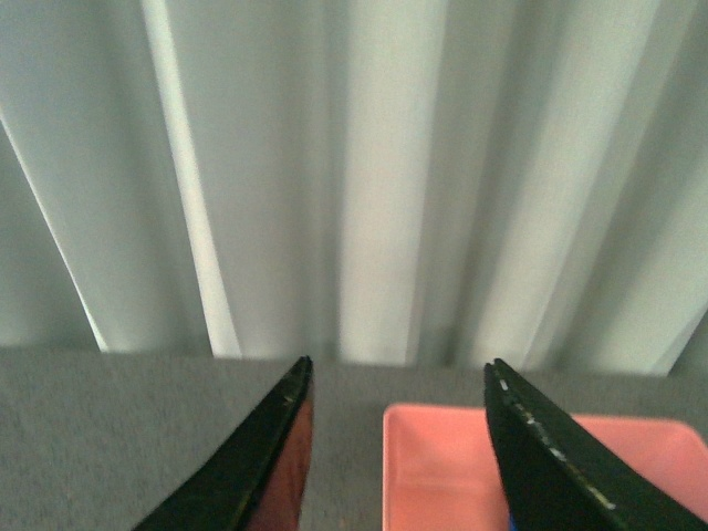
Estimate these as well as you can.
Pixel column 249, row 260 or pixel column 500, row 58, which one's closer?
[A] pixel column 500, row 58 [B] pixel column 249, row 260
[A] pixel column 500, row 58
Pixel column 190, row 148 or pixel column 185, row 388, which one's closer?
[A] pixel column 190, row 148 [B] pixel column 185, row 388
[A] pixel column 190, row 148
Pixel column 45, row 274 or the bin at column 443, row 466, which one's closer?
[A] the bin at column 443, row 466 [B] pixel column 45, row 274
[A] the bin at column 443, row 466
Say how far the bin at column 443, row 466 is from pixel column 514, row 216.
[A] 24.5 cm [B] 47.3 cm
[A] 24.5 cm
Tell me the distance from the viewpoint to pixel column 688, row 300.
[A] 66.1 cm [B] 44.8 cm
[B] 44.8 cm
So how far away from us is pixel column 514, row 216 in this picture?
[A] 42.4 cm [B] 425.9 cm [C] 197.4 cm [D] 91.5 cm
[A] 42.4 cm
